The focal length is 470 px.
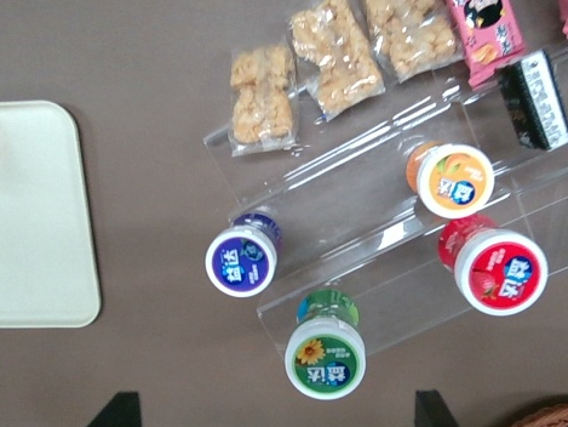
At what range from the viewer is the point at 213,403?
586 millimetres

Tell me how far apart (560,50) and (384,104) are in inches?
7.18

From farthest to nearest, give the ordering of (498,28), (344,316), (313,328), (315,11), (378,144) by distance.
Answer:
(378,144) → (315,11) → (498,28) → (344,316) → (313,328)

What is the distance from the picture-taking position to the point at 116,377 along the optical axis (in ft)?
1.951

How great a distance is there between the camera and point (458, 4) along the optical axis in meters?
0.414

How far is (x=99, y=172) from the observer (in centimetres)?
55.0

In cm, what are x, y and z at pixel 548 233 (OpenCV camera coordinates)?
(29.4, 2.2, 50.0)

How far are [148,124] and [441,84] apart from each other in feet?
1.054

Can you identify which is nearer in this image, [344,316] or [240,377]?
[344,316]

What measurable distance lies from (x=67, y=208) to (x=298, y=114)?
0.293 metres

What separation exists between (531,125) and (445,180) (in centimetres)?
9.2

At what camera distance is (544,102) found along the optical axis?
0.349 meters

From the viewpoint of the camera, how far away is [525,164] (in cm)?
48.8

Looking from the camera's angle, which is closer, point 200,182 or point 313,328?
point 313,328

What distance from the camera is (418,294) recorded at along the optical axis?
0.482 m

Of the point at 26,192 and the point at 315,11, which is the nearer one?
the point at 315,11

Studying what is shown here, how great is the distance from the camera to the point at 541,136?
13.98 inches

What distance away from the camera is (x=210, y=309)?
0.564 metres

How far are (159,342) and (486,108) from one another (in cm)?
46.6

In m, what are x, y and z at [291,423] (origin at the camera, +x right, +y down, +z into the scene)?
(0.009, 0.266, 0.578)

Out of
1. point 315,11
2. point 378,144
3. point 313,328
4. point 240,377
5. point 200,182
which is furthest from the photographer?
point 240,377

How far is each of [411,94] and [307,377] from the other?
0.320 metres

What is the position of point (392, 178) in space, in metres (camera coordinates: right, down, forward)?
(0.121, -0.038, 0.511)
